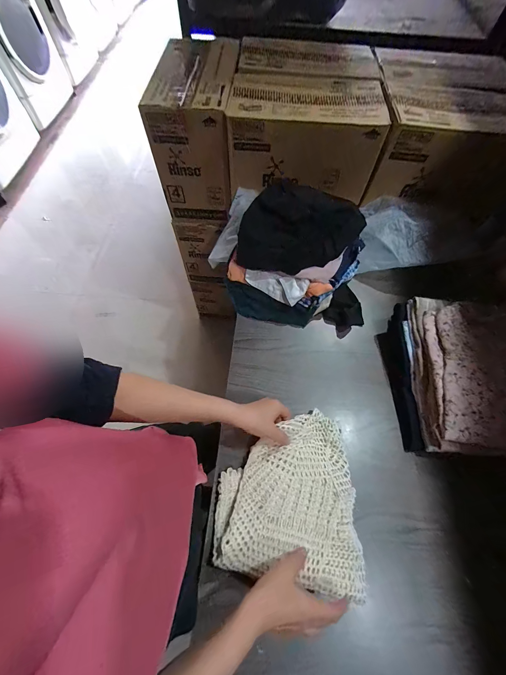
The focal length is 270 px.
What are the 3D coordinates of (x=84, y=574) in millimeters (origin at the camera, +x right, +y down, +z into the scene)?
(-113, 160, 182)

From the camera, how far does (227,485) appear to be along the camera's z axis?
0.52 metres

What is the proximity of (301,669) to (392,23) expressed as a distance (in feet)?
5.79

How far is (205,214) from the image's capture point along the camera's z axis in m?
0.93

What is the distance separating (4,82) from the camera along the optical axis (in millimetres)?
1797

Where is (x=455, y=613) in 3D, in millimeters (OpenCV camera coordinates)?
(346, 473, 462)

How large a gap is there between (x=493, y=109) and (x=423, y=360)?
71.4 cm

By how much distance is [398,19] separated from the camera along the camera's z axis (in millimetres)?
963

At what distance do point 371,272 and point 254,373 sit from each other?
0.44 metres

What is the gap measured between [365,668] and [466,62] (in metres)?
1.49

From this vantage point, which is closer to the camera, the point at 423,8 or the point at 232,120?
the point at 232,120

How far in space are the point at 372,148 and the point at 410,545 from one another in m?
0.89

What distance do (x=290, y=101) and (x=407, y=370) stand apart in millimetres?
723

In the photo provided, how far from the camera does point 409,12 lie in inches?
38.33

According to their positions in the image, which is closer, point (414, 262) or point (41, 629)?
point (41, 629)

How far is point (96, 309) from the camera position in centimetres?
161.4

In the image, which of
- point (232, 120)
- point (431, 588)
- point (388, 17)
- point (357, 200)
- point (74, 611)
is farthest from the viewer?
point (388, 17)

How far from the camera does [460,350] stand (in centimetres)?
55.6

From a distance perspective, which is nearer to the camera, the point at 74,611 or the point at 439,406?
the point at 74,611

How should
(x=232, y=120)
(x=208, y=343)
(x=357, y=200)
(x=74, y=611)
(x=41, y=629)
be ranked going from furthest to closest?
1. (x=208, y=343)
2. (x=357, y=200)
3. (x=232, y=120)
4. (x=74, y=611)
5. (x=41, y=629)

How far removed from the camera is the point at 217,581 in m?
0.48

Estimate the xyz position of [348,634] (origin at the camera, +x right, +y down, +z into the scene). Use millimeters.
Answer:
(159, 495, 449)

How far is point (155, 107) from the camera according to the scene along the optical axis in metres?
0.64
